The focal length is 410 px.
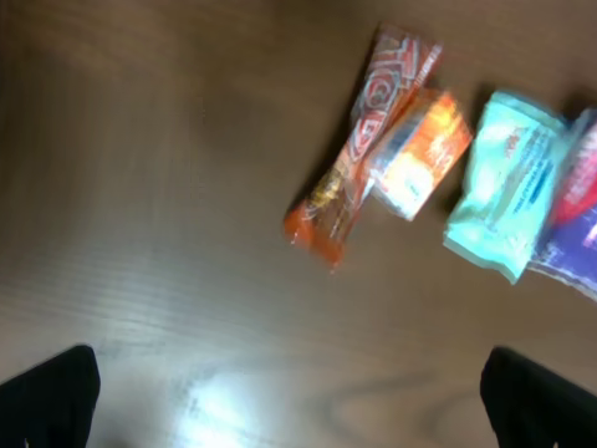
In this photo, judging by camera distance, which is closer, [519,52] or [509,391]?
[509,391]

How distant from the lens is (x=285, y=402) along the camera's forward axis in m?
0.316

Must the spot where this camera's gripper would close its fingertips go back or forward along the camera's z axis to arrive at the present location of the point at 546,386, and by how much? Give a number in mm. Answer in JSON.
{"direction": "back", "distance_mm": 22}

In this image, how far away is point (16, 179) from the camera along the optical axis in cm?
25.7

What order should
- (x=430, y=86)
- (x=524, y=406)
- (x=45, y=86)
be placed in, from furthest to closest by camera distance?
(x=430, y=86) > (x=45, y=86) > (x=524, y=406)

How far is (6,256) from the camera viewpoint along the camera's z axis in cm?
26.1

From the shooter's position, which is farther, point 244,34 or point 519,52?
point 519,52

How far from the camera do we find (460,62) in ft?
1.037

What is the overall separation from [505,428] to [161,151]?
252mm

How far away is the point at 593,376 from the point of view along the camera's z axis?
38.0cm

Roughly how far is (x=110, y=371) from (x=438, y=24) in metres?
0.354

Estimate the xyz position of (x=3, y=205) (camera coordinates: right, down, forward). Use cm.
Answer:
(-19.4, -1.2, 25.7)

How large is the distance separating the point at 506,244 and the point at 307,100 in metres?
0.179

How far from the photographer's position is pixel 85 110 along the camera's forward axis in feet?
0.859

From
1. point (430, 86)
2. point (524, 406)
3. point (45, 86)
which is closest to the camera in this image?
point (524, 406)

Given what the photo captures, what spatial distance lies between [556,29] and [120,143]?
0.352 meters

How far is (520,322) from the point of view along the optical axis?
35.6 cm

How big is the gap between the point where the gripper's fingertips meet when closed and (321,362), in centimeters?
23.7

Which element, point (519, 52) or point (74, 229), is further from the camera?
point (519, 52)

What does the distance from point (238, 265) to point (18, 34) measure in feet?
0.677

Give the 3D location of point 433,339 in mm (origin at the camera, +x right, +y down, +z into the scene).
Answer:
(112, 96, 338)

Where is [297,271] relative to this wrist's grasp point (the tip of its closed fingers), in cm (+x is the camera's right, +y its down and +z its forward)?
(0.3, 0.2, 21.1)

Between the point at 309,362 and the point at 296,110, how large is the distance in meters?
0.193

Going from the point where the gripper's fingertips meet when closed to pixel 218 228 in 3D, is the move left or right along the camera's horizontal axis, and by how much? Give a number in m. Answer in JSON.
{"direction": "left", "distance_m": 0.054}

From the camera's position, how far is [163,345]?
291mm

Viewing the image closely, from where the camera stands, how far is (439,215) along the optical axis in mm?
327

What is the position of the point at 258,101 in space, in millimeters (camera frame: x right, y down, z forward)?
(-29, -87, 286)
